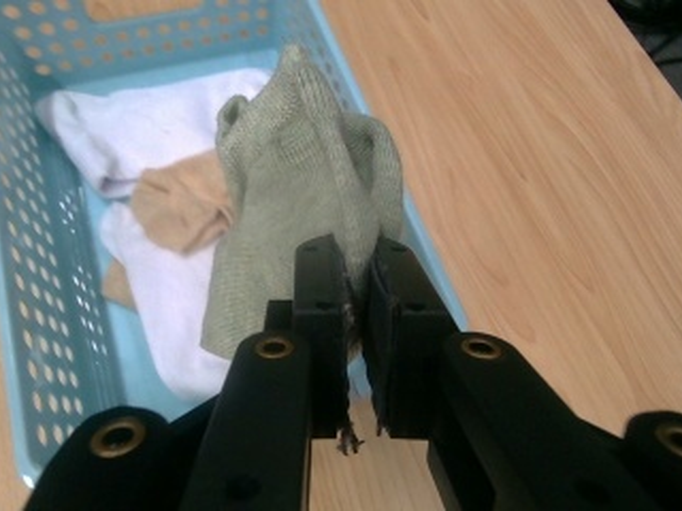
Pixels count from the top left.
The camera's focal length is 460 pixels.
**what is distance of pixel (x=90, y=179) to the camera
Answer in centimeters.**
approx. 29.2 centimeters

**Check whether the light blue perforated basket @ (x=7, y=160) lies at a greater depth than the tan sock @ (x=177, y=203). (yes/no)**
no

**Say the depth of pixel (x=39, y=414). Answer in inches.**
approx. 7.7 inches

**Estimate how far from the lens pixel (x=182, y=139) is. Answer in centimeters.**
approx. 32.4 centimeters

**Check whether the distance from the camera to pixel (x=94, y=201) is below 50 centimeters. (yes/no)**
yes

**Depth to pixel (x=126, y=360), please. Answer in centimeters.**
approx. 27.5 centimeters

